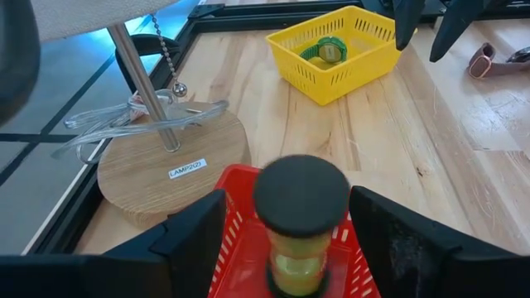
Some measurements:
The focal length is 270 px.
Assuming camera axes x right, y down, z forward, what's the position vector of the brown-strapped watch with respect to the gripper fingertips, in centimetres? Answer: (25.7, -12.1, 21.7)
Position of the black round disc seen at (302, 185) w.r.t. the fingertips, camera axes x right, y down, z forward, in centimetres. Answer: (0.7, -0.3, 1.8)
